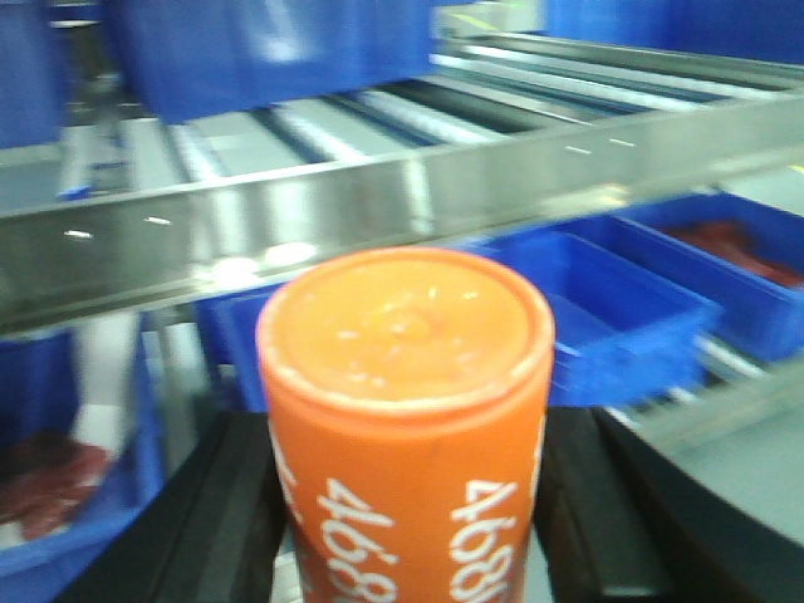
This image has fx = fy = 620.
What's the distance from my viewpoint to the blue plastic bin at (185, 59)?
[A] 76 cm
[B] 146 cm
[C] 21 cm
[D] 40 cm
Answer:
A
